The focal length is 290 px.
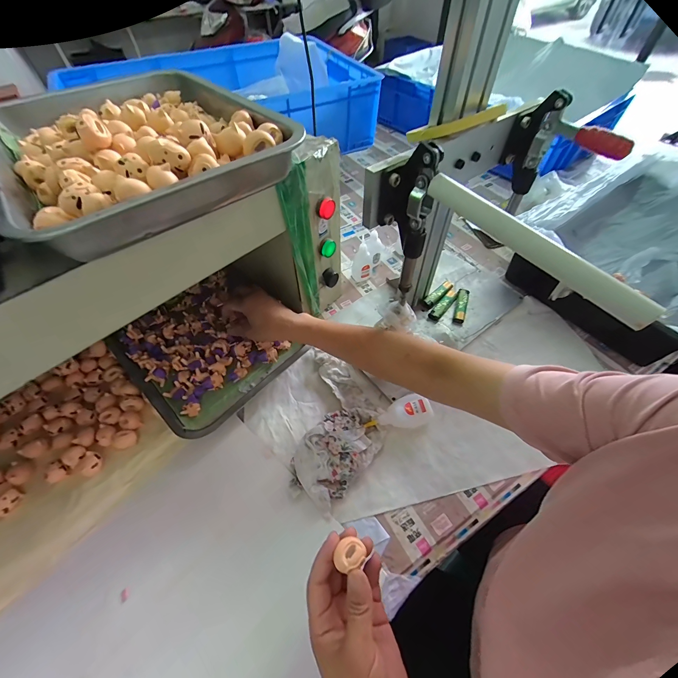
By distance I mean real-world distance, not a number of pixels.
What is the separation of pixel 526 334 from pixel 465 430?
23.0 cm

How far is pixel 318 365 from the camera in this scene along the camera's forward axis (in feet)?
1.656

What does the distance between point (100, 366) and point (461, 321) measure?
61.7 centimetres

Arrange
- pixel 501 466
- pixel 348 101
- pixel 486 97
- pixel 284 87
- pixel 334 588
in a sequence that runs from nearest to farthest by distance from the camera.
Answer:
pixel 334 588 < pixel 486 97 < pixel 501 466 < pixel 348 101 < pixel 284 87

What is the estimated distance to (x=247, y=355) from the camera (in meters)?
0.488

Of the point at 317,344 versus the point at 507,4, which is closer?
the point at 507,4

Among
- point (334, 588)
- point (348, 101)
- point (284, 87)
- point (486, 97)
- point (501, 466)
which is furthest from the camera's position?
point (284, 87)

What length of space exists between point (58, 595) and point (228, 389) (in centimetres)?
28.4

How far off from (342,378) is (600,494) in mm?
333

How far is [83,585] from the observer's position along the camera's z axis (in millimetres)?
335

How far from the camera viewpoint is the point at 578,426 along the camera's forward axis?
23.1 centimetres

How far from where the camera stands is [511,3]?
0.266 meters

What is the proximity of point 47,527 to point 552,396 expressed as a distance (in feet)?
1.918

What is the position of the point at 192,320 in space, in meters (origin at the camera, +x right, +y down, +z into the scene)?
(-0.264, -0.034, 0.532)

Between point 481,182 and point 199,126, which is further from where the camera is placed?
point 481,182

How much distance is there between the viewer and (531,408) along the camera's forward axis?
26.1 cm

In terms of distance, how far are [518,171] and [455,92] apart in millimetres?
168

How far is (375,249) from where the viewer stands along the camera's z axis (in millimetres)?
621

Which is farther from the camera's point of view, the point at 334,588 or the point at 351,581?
the point at 334,588

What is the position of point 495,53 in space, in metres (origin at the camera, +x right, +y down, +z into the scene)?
(0.156, -0.284, 0.293)

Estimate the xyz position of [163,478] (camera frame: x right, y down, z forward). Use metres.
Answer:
(-0.240, 0.191, 0.404)

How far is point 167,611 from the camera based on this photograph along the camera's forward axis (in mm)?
332

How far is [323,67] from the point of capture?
0.769 meters
